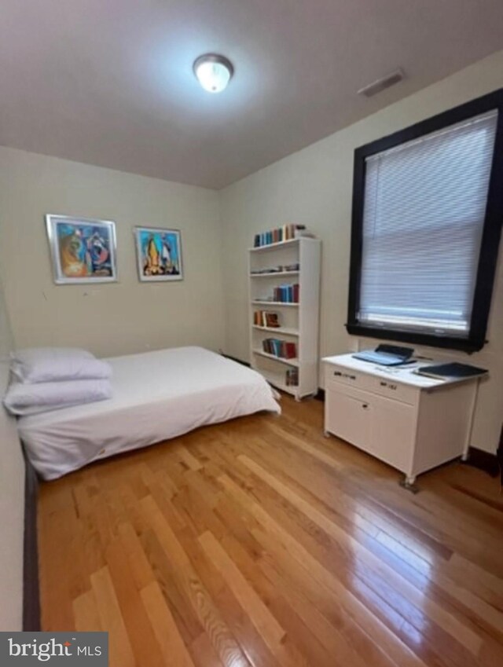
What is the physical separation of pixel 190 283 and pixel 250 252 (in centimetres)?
106

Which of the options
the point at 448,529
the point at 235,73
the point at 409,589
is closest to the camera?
the point at 409,589

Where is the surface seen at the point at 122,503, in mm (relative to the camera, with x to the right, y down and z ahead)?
(-726, 959, 1650)

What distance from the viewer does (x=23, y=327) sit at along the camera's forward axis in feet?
9.91

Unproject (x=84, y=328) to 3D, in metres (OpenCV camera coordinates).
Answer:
(-1.91, -0.05, 3.35)

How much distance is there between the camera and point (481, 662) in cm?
95

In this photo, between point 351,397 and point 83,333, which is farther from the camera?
point 83,333

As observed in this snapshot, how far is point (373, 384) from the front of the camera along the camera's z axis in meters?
1.93

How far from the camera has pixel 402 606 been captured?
111 cm

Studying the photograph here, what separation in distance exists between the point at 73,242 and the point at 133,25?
220 cm

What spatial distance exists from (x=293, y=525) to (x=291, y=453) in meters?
0.65

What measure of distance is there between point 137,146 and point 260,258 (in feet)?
5.50

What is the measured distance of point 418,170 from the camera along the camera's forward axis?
2.13 meters

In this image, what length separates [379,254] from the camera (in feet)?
8.07

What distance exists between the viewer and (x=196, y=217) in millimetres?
3982

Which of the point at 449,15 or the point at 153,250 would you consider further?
the point at 153,250

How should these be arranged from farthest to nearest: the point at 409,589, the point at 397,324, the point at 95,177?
the point at 95,177, the point at 397,324, the point at 409,589

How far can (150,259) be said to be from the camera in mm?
3666

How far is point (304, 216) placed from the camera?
3.02m

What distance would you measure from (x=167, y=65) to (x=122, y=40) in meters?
0.26

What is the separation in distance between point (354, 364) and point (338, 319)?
0.82 meters

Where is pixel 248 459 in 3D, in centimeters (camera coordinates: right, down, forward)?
(-2, 89, 206)
